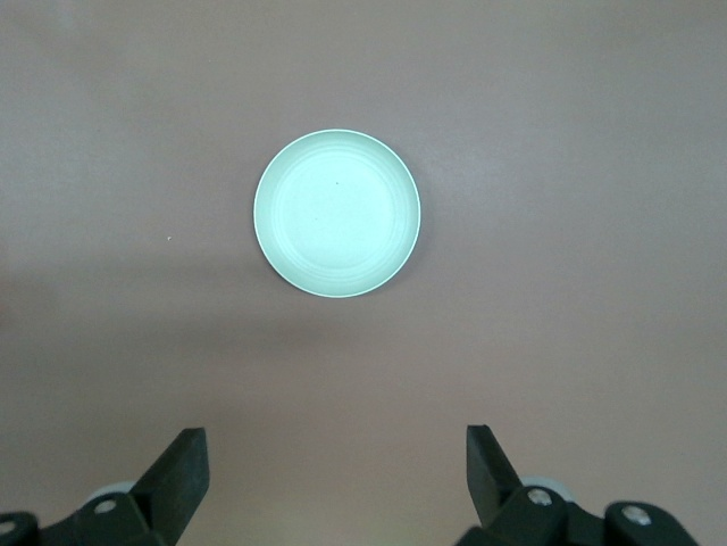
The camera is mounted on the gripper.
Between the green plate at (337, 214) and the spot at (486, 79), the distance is 27.4 cm.
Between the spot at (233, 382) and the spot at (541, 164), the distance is 54.5 cm.
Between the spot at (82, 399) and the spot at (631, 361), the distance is 82.7 cm.
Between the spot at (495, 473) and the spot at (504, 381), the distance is 57.9 cm.
